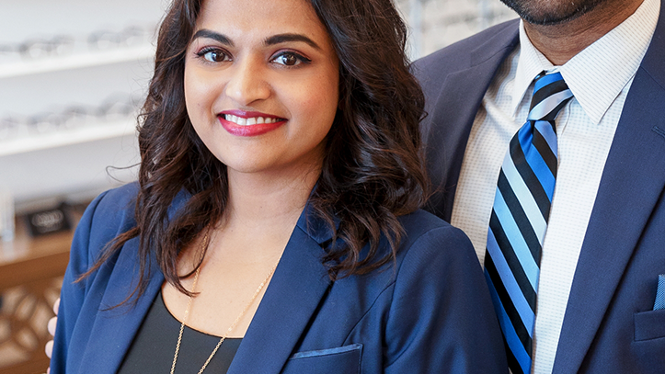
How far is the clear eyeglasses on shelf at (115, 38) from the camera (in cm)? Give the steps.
Edges: (86, 42), (152, 33)
Actual size ≈ 22.1 cm
Apparent size = √((152 − 86)² + (42 − 33)²) = 67 px
Focal length ≈ 1230 px
Distance from the camera = focal length × actual size / apparent size = 1230 × 22.1 / 67 = 405.7 cm
